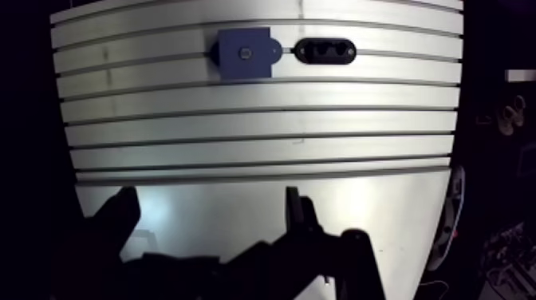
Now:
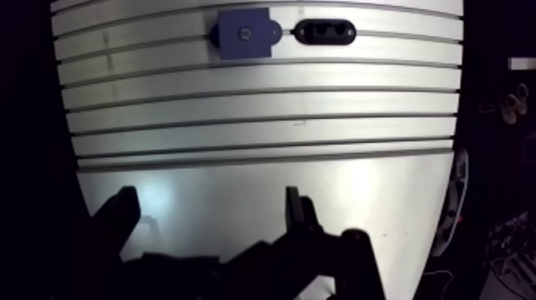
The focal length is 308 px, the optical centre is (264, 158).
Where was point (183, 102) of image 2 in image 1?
[182, 119]
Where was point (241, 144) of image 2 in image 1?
[240, 161]
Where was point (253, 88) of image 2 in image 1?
[252, 106]
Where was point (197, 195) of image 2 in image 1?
[195, 211]
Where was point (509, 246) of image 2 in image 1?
[504, 256]
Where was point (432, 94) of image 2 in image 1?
[431, 113]
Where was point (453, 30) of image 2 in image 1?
[453, 49]
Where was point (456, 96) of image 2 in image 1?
[454, 114]
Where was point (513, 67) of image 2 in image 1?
[510, 79]
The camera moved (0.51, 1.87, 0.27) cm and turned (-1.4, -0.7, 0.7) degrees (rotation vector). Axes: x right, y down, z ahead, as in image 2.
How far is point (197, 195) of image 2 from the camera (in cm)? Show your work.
Same point in image 1: (195, 211)
Lens distortion: small
Without the rotation = (195, 211) rotated by (1.4, 0.7, -0.7) degrees = (200, 204)
Disparity in y = 204 − 195 = 9 px, too small to triangulate
Estimated depth ≈ 57.9 cm
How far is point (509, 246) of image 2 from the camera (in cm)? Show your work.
Same point in image 1: (504, 256)
Lens distortion: too large to triangulate
Estimated depth ≈ 167.6 cm
